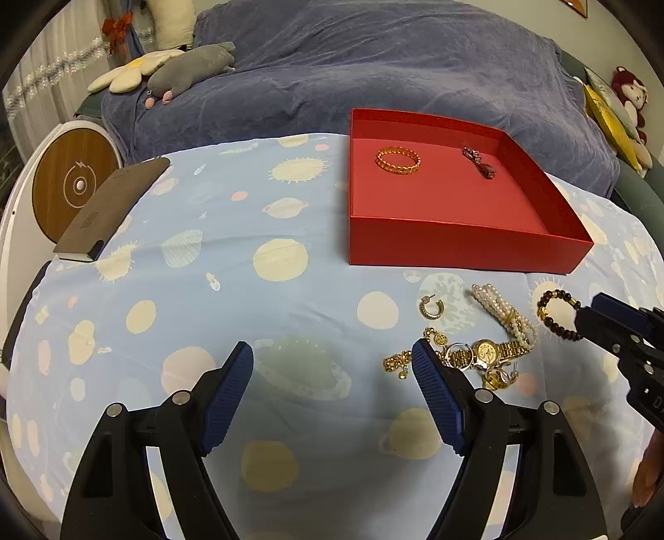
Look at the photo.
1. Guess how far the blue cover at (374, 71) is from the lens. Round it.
Depth: 65 centimeters.
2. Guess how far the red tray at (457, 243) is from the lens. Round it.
Depth: 17 centimeters.
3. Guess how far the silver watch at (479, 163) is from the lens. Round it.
Depth: 29 centimeters.
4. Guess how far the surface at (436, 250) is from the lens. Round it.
Depth: 18 centimeters.
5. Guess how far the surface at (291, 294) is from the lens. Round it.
Depth: 19 centimeters.
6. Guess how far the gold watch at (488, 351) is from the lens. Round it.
Depth: 15 centimeters.
